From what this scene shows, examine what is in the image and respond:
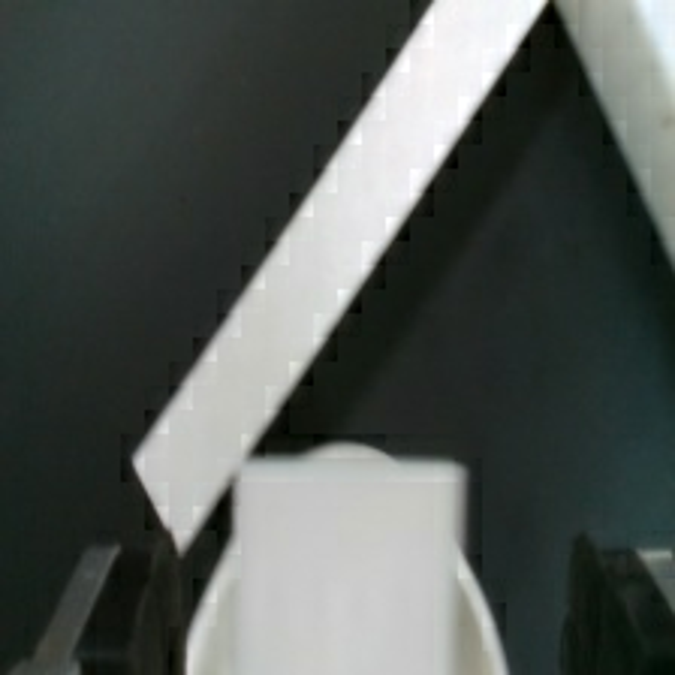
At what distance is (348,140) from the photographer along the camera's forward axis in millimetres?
133

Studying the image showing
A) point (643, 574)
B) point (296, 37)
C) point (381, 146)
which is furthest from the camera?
point (296, 37)

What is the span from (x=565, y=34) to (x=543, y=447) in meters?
0.08

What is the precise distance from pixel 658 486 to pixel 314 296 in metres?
0.13

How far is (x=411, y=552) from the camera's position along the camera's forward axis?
0.08 meters

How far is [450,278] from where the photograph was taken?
0.17 m

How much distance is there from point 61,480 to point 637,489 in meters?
0.20

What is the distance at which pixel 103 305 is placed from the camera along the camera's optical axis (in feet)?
0.55

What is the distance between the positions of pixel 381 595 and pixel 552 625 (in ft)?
0.39

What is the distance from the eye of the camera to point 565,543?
167mm

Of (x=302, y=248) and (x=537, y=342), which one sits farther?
(x=537, y=342)

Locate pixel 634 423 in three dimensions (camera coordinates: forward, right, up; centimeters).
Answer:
(16.5, 10.1, -1.8)

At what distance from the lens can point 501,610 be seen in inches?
6.63

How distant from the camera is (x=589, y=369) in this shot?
0.17m

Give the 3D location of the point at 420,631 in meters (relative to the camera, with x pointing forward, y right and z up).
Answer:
(0.077, 0.013, -0.027)

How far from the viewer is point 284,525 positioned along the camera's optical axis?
0.08 m

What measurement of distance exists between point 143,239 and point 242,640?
112 millimetres

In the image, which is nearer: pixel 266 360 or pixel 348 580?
pixel 348 580

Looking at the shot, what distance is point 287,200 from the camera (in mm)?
164

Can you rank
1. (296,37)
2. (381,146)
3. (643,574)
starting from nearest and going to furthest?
(643,574) < (381,146) < (296,37)

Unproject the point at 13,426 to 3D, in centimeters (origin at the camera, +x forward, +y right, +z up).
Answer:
(16.8, -11.6, -1.9)

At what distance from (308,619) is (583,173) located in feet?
0.44

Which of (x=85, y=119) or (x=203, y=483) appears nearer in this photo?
(x=203, y=483)
